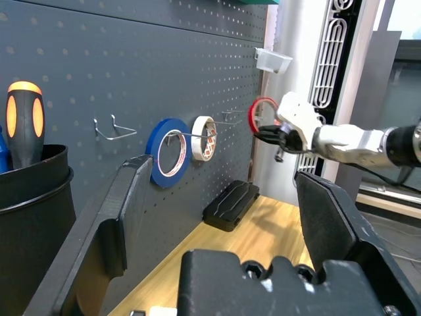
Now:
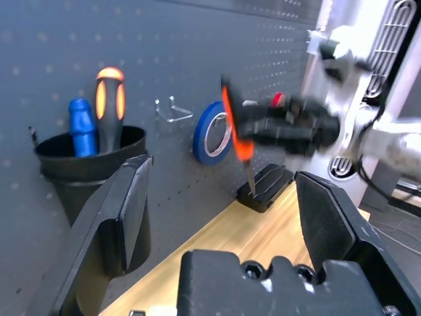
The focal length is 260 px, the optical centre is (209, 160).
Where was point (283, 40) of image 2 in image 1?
[231, 56]
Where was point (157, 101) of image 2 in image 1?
[95, 120]
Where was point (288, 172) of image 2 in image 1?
[254, 187]
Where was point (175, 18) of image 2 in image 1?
[108, 33]
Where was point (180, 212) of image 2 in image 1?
[137, 241]
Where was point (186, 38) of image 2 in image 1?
[123, 53]
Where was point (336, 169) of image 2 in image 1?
hidden
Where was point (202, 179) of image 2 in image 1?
[160, 202]
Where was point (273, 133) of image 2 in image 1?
moved
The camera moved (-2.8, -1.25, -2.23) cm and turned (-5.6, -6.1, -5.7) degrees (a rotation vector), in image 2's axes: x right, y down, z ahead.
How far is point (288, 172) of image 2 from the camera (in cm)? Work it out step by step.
In image 1: (254, 187)
Lens distortion: small
Corrected for the turn = (254, 187) rotated by (5.6, 6.1, 5.7) degrees = (281, 168)
Shift in x = 281 - 288 = -7 px, too small to triangulate
Depth by eye ~ 72.9 cm
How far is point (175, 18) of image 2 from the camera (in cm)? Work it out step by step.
In image 1: (108, 33)
Lens distortion: small
Corrected for the turn = (108, 33) rotated by (5.6, 6.1, 5.7) degrees = (148, -4)
Shift in x = 148 - 175 = -27 px
Pixels from centre = 148 - 209 = -61 px
Depth = (focal length * move right - pixels from centre * move ahead) / shift = (260 * (-2.8) - (-61) * (-2.23)) / (-27) = (-728 - 136.03) / (-27) = -864.03 / (-27) = 32.0 cm
